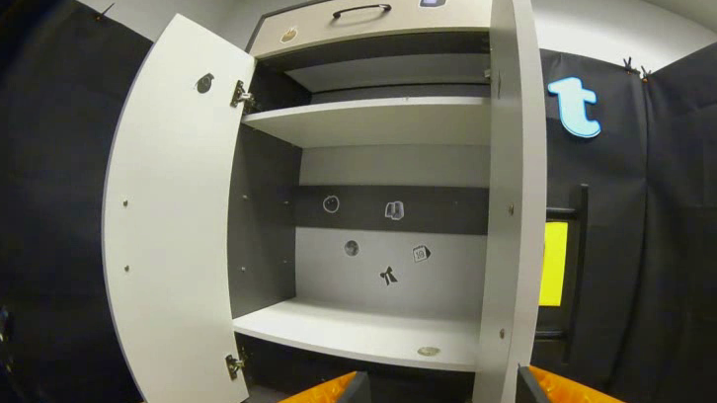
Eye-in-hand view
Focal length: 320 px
Say which is more distant from the camera: the spot at (466, 206) or the cabinet shelves located at (365, 331).
spot at (466, 206)
Depth-wise, the spot at (176, 124) or the spot at (330, 128): which comes first?
spot at (176, 124)
How far does the camera sit from the spot at (283, 148)? Measure in mm. Roughly is fine. Number only.
749
Need the farther of the spot at (167, 199) and the spot at (404, 196) from the camera.
spot at (404, 196)
